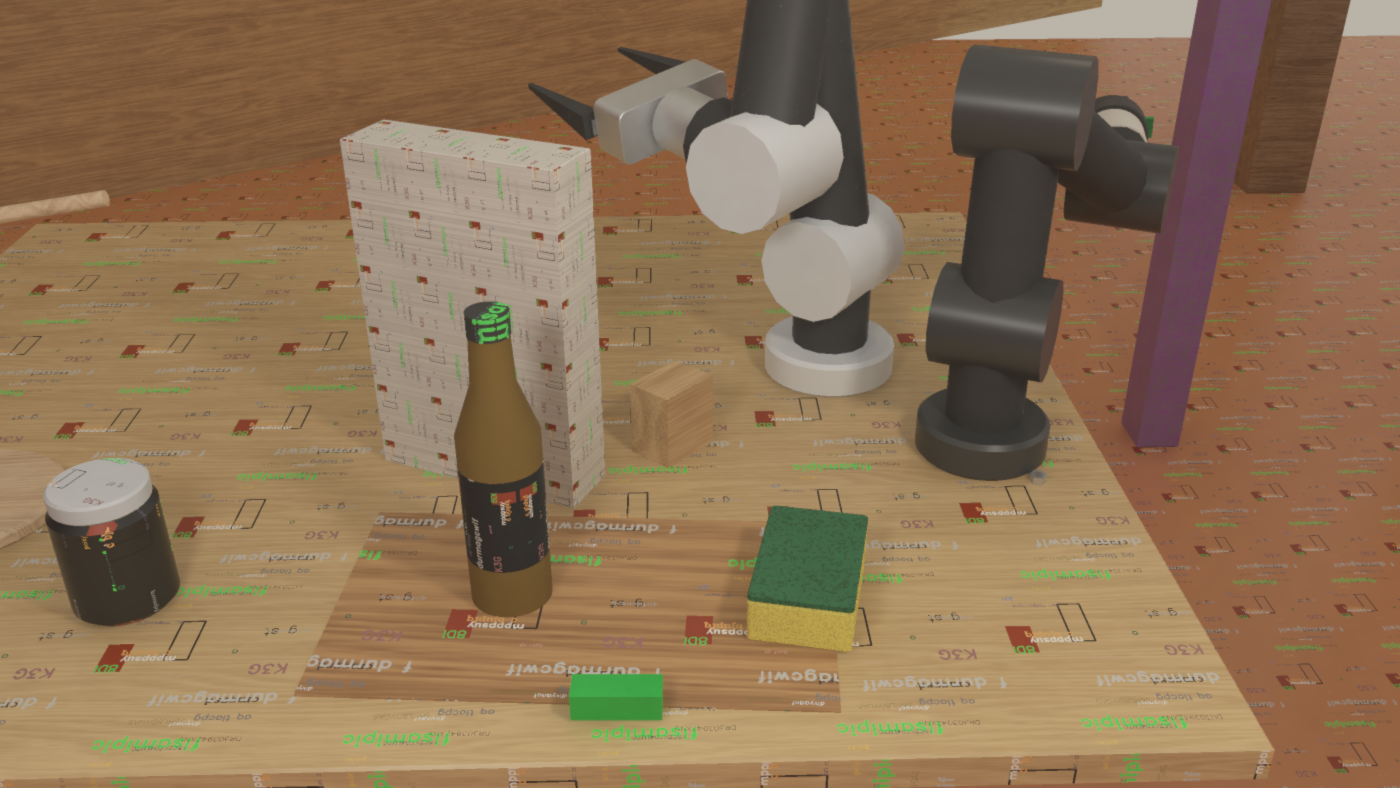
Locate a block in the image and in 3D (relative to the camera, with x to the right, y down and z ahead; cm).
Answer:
(616,697), at (-5.4, 19.6, 82.0)

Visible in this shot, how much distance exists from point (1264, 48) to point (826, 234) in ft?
9.49

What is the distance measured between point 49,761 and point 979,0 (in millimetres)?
5165

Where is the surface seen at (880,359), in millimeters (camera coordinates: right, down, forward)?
(172, -33, 1211)

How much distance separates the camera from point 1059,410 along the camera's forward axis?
1190mm

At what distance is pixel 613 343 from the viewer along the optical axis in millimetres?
1315

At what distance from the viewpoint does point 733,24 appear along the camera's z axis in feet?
15.28

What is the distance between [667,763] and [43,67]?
10.880 feet

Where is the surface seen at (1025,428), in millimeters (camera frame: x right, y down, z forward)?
(279, 30, 1091)

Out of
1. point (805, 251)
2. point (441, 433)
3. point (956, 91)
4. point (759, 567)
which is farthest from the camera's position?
point (805, 251)

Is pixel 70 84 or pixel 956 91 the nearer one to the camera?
pixel 956 91

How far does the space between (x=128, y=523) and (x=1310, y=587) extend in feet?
5.93

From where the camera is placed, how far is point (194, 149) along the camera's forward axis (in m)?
3.71

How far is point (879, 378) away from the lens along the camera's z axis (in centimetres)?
121.9

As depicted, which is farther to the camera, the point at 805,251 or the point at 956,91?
the point at 805,251

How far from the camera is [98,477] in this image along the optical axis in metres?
0.90

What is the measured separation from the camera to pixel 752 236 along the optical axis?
1.57 metres

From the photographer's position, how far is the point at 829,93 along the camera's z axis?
1111 mm
